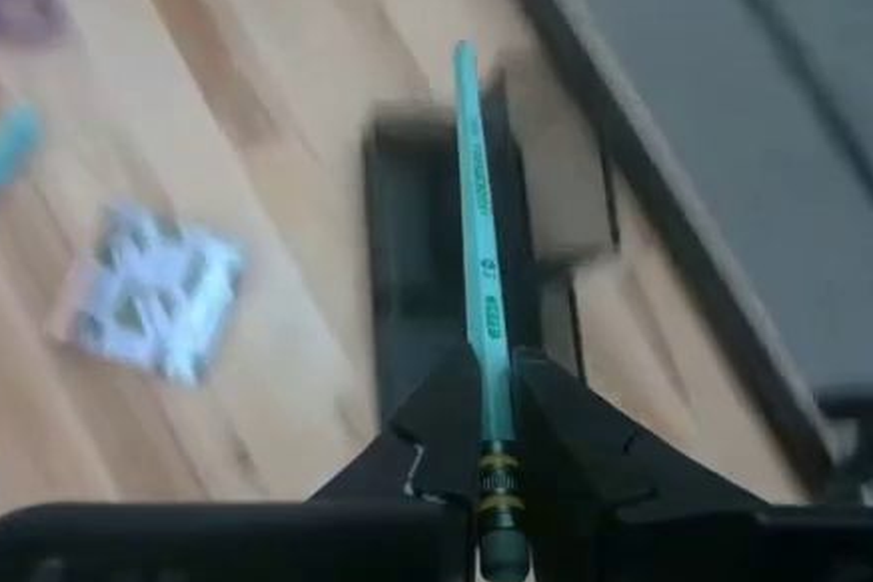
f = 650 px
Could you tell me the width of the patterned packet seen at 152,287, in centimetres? About 7.9 cm.
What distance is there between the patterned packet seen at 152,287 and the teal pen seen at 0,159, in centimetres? ~10.2 cm
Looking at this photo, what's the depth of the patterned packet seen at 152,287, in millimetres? That's 332 mm.
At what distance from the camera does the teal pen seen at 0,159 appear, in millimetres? Around 330 mm.
